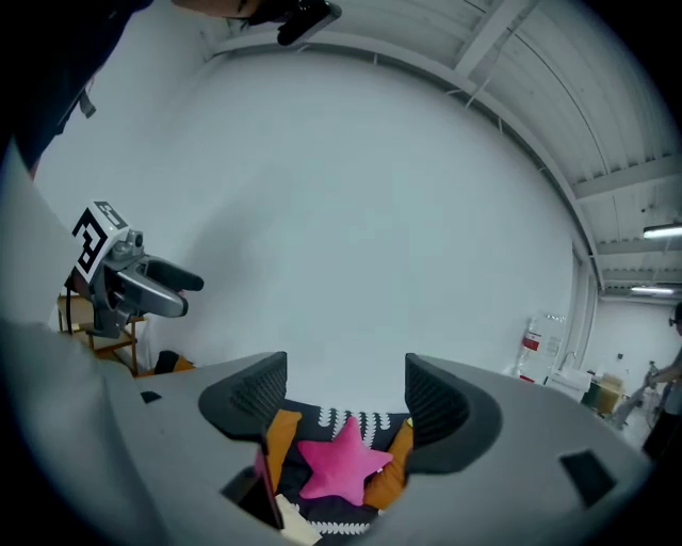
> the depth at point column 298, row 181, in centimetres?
54.5
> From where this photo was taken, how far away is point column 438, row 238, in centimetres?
61.5
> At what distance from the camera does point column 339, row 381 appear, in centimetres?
58.5
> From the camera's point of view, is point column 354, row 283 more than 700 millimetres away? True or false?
false
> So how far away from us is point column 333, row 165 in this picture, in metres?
0.555
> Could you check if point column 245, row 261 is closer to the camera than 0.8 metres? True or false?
true
